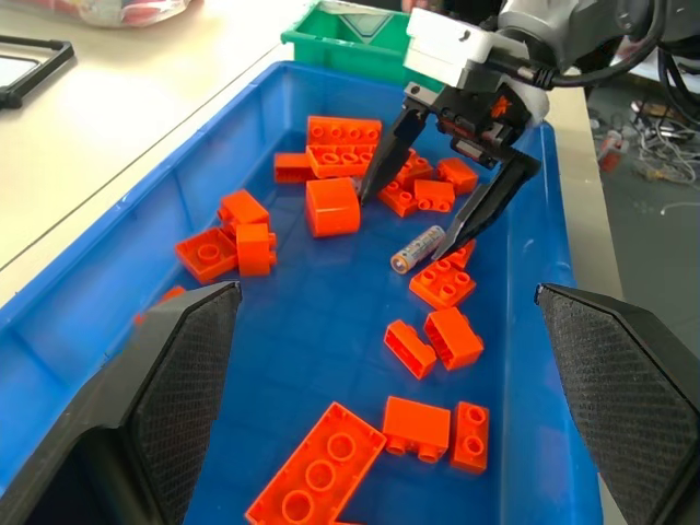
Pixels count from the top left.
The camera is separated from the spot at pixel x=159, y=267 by 240mm.
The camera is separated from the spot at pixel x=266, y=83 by 324mm.
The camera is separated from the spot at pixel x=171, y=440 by 65mm.
